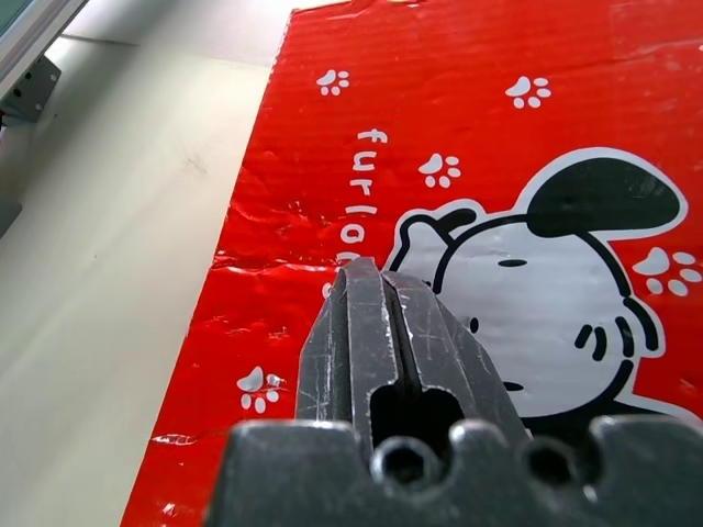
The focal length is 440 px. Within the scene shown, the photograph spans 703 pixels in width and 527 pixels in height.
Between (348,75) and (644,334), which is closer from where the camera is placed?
(644,334)

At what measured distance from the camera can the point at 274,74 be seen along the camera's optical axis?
156 millimetres

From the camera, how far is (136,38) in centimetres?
30.5

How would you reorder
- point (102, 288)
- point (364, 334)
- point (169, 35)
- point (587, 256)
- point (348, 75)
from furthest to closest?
point (169, 35)
point (102, 288)
point (348, 75)
point (587, 256)
point (364, 334)

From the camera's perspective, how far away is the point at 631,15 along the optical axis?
11.6cm

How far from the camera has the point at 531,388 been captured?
9.4 cm

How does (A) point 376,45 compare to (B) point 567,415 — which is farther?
(A) point 376,45

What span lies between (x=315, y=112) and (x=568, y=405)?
0.358 ft

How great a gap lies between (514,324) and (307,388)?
0.057 meters

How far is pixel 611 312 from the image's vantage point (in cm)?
9.4

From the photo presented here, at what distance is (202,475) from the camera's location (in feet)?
0.346

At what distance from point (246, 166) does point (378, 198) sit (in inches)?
1.99

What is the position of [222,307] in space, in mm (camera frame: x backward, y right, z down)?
(-122, -35, 13)

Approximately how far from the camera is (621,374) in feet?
0.295

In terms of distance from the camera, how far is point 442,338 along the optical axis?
0.070 metres

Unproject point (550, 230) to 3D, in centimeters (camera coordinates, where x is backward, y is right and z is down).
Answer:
(-10.1, 4.7, -0.8)

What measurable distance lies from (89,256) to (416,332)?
0.677 feet

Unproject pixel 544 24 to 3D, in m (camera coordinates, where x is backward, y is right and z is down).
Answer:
(-0.123, 0.056, -0.068)

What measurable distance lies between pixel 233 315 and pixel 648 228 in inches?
4.09

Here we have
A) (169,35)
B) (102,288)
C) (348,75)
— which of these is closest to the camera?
(348,75)

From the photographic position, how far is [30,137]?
0.293 m

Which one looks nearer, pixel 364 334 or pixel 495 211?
pixel 364 334

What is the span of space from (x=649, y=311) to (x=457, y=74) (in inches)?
3.16
